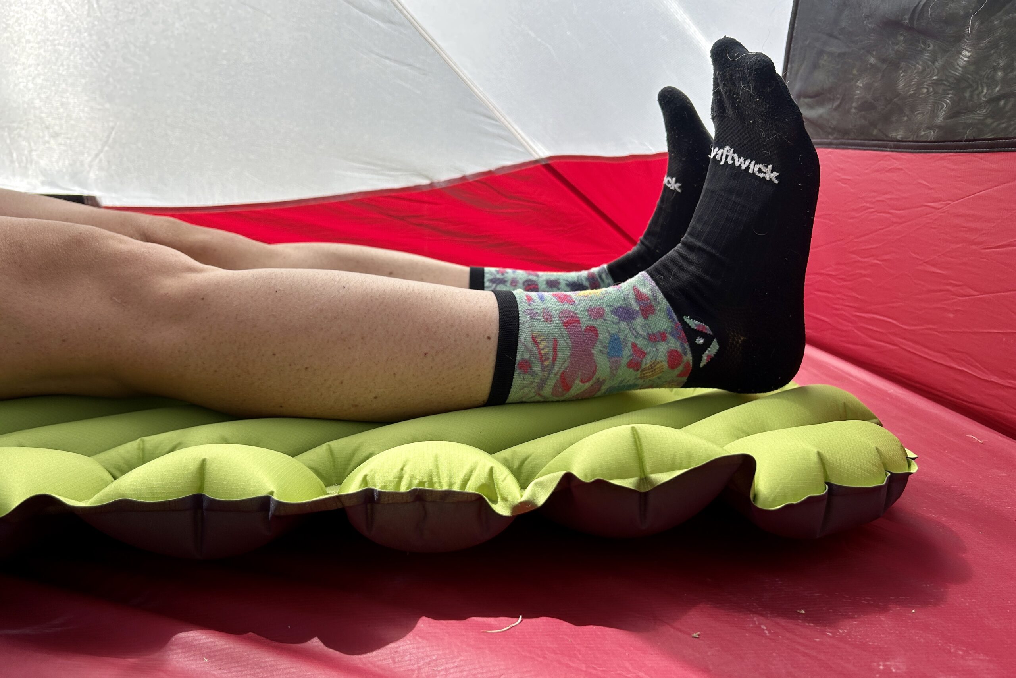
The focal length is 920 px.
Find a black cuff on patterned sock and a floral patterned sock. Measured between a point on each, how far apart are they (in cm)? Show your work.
Black cuff on patterned sock: pixel (505, 346), depth ≈ 63.5 cm
Floral patterned sock: pixel (698, 279), depth ≈ 68.9 cm
Difference in the image plane ≈ 15.3 cm
Depth difference = 68.9 - 63.5 = 5.4 cm
Straight-line distance = √(difference in the image plane² + depth difference²) = √(15.3² + 5.4²) = 16.2 cm
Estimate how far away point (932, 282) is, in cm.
87.2
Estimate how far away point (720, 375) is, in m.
0.693
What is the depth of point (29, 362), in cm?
62.6
